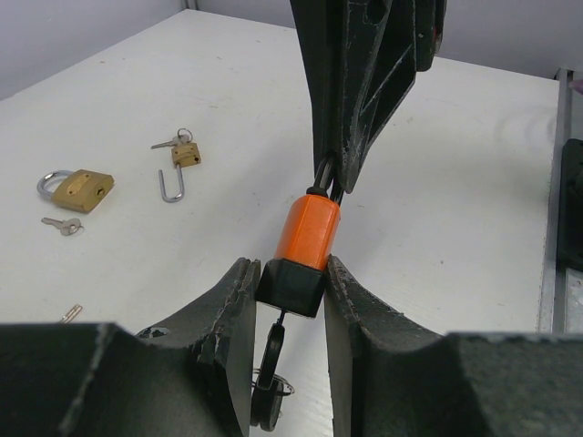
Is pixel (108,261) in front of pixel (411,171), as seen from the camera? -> Yes.
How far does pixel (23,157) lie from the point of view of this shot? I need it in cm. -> 41.8
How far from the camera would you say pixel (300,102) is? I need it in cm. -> 48.9
